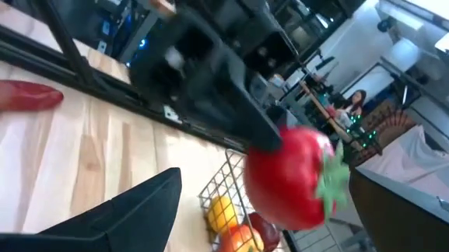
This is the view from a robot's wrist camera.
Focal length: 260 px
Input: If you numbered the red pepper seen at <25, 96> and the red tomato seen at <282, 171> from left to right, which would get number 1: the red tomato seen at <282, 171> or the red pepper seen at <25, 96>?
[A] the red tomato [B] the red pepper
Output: B
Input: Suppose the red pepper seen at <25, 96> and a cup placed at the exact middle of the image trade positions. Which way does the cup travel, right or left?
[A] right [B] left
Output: B
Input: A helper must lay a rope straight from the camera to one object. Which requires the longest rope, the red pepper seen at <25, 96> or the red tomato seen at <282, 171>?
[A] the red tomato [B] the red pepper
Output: B
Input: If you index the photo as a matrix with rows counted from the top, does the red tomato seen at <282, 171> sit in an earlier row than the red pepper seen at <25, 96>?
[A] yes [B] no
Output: B
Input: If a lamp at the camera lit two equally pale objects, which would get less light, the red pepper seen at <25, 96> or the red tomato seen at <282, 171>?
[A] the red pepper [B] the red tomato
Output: A
